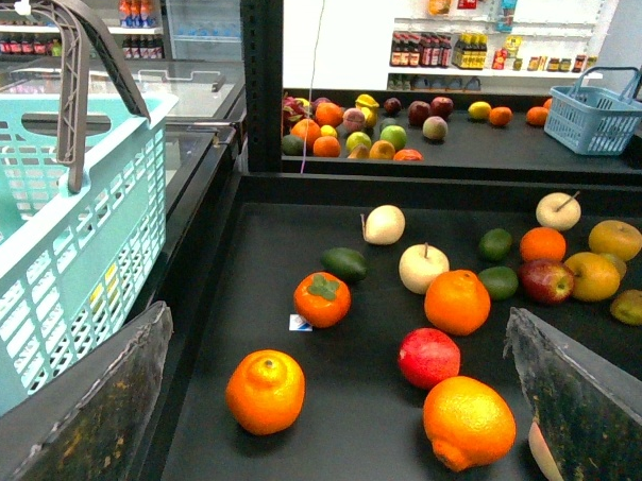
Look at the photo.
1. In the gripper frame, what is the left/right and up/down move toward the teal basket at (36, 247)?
left by 159 mm; down by 58 mm
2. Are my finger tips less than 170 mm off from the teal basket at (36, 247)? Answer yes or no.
no
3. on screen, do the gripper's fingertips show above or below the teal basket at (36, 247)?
below
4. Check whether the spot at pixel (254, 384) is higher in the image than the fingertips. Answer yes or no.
no
